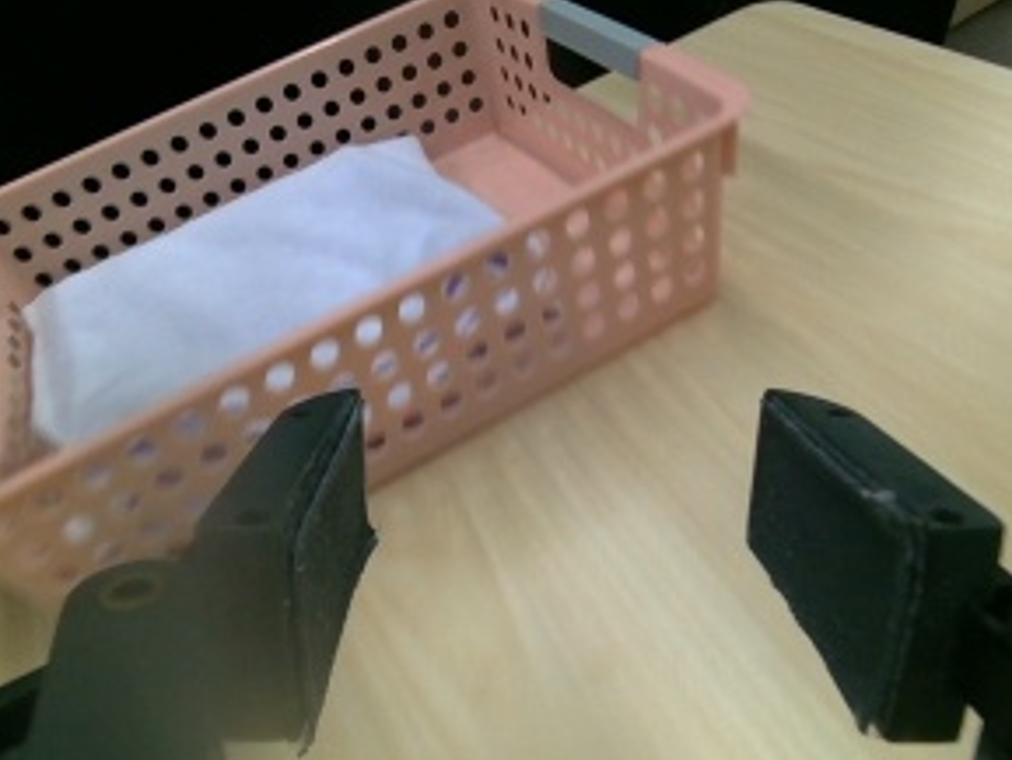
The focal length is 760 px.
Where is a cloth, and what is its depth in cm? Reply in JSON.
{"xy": [260, 257], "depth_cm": 34.5}
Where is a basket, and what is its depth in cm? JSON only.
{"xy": [593, 243], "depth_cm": 25.5}
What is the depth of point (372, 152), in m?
0.379
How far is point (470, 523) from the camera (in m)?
0.259
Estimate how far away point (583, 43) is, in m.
0.324
